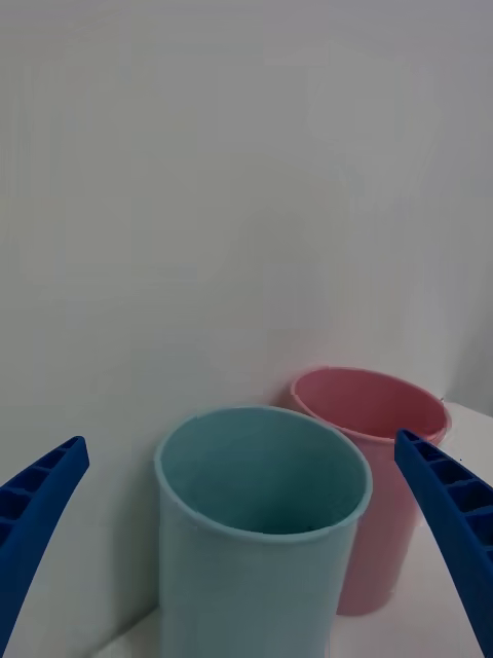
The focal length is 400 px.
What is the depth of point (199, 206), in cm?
32.8
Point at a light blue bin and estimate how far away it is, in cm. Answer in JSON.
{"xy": [218, 549], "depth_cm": 25.3}
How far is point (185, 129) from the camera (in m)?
0.300
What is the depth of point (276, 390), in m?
0.467
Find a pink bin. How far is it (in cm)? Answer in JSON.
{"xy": [372, 412], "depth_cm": 50.0}
